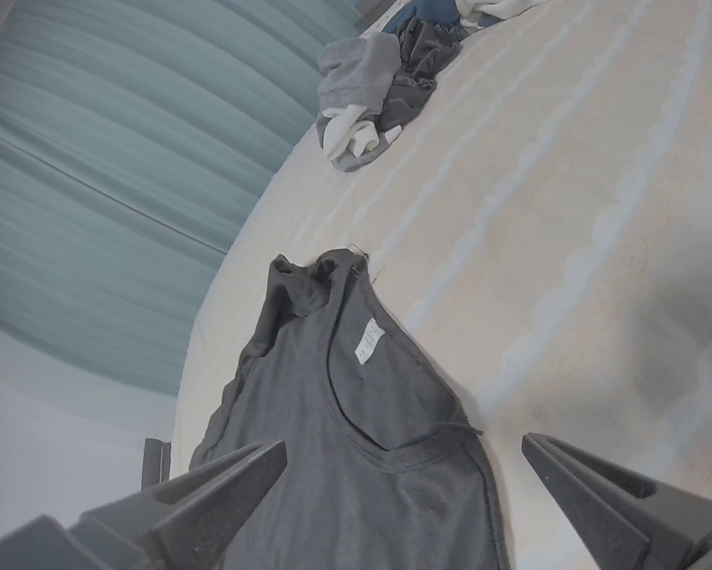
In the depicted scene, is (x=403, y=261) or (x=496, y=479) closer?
(x=496, y=479)

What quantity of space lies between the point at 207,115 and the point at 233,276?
3.396ft

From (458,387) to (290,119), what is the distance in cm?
160.9

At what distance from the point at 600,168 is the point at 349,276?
0.678 feet

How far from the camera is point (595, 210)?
100mm

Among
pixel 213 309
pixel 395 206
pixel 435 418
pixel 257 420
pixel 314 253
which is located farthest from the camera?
pixel 213 309

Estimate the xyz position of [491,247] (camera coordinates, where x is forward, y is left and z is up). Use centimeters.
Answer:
(14.4, -8.2, 2.4)

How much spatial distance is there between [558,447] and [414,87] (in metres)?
0.40

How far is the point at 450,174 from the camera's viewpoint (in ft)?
0.67

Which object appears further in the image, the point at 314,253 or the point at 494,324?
the point at 314,253

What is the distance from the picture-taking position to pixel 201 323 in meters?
1.10

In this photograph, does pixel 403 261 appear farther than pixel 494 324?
Yes

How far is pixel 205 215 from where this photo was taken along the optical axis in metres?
1.48

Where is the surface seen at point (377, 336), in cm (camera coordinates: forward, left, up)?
(18.6, -1.5, -3.7)

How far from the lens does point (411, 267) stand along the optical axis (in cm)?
19.2

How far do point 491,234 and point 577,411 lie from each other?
11.1 cm

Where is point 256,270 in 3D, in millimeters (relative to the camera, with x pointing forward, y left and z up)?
(579, 225, 33)

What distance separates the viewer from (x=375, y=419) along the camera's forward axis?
15.5 cm

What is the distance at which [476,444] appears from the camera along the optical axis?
10.0cm

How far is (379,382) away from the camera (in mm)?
166

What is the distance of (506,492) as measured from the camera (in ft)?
0.27

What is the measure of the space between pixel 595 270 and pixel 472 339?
7.4 centimetres

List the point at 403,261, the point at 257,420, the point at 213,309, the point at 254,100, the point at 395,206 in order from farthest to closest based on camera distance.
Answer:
the point at 254,100
the point at 213,309
the point at 257,420
the point at 395,206
the point at 403,261
